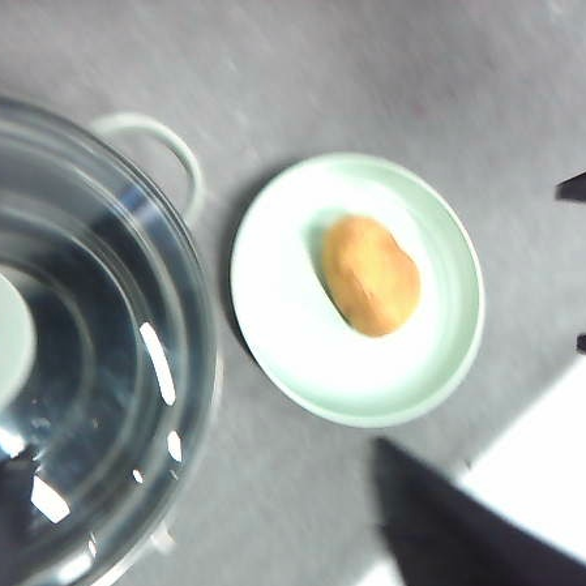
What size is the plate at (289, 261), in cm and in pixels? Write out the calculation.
True size ~ 20.8 cm
Edge pixels: (287, 168), (427, 412)
Apparent size = sqrt((427 - 287)**2 + (412 - 168)**2) = 281 px
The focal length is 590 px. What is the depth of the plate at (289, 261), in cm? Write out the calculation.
Depth = focal length * true size / apparent size = 590 * 20.8 / 281 = 43.7 cm
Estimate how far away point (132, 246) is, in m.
0.310
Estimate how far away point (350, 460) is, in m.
0.442
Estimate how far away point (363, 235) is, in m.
0.421
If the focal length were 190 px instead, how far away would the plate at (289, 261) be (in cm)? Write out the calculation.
Depth = focal length * true size / apparent size = 190 * 20.8 / 281 = 14.1 cm
